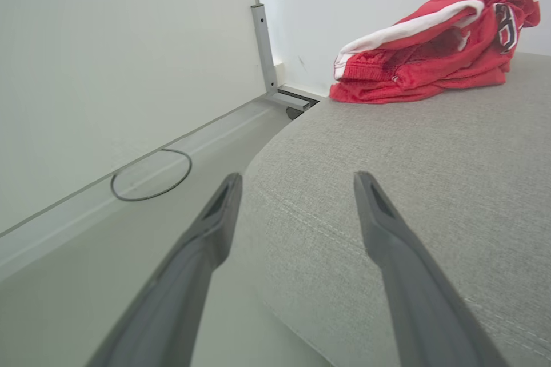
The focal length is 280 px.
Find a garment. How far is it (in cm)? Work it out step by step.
Location: (445, 50)
Edges: (336, 59), (539, 19)
Apparent size = √((539 − 336)² + (59 − 19)²) = 207 px
Actual size ≈ 25.3 cm
Distance = focal length × actual size / apparent size = 280 × 25.3 / 207 = 34.2 cm
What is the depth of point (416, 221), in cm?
22.6
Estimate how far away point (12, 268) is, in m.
0.605
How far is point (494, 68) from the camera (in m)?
0.325
